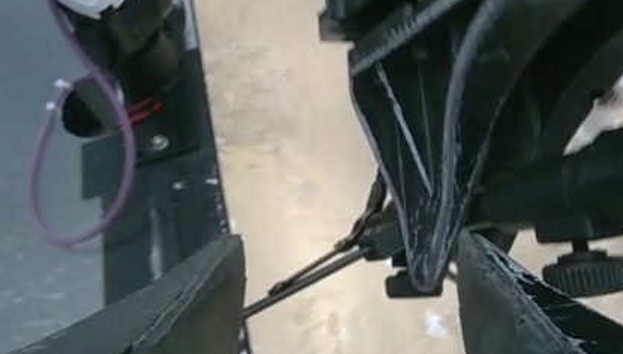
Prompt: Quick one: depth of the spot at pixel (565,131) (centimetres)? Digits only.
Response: 19.5

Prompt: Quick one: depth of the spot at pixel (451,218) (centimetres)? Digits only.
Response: 20.2

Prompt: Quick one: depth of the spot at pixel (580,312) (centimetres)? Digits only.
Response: 9.6

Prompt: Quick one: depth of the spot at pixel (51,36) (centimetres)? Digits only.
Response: 74.6

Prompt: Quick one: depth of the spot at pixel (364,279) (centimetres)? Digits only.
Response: 52.0

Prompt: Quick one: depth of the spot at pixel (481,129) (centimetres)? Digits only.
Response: 18.2

